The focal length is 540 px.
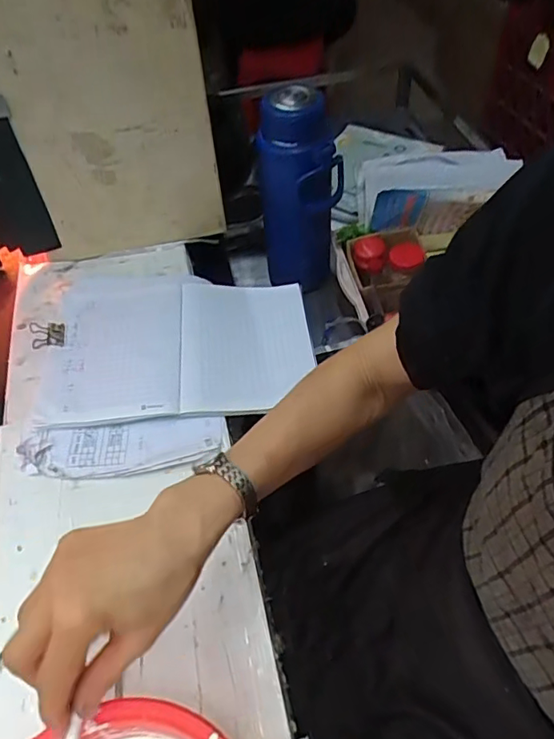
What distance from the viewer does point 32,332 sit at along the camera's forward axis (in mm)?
642

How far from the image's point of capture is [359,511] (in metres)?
0.557

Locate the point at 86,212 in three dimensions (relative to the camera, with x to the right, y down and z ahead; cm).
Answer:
(-25.0, -20.5, 70.3)

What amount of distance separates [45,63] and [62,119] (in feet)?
0.184

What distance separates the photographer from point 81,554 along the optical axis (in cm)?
32.9

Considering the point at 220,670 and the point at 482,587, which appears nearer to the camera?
the point at 482,587

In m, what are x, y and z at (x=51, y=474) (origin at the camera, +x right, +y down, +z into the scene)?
(-0.225, 0.105, 0.538)

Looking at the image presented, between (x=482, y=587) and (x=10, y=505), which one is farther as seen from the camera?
(x=10, y=505)

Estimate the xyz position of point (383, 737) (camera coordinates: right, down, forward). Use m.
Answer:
(0.090, 0.309, 0.452)

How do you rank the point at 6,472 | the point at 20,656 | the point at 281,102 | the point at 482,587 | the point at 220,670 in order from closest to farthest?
1. the point at 20,656
2. the point at 482,587
3. the point at 220,670
4. the point at 6,472
5. the point at 281,102

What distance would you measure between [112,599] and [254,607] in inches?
7.11

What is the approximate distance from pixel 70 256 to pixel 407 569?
0.584 metres

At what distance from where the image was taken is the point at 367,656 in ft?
1.609

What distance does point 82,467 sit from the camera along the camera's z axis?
0.544 m

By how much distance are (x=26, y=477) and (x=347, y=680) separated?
36.4 centimetres

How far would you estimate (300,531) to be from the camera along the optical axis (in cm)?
57.4

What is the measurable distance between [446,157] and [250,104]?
1.610 feet

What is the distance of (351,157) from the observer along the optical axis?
102.9 centimetres

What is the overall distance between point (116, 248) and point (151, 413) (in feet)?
0.943

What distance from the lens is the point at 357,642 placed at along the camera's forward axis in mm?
499

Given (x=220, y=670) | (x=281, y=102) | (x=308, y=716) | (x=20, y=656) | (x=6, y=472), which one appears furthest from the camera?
(x=281, y=102)

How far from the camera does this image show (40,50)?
54.9 centimetres

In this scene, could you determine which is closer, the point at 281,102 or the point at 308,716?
the point at 308,716
